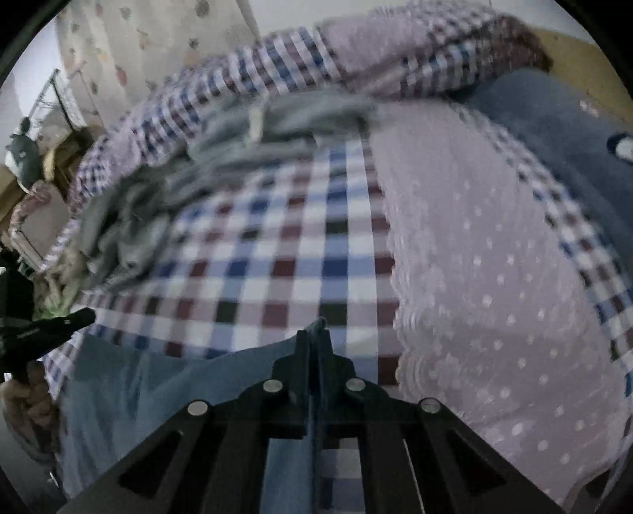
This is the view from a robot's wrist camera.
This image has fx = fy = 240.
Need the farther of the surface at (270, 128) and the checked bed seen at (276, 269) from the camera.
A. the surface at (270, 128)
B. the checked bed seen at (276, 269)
A.
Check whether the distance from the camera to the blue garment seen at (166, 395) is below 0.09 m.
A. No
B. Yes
A.
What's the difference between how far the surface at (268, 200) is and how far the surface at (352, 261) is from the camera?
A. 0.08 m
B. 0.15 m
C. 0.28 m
A.
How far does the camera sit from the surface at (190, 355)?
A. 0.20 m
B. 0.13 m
A.
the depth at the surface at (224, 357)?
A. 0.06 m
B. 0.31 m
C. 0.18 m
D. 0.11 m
C.
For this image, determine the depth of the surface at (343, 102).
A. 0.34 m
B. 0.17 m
A.
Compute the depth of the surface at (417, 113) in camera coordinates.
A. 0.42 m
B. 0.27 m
A.
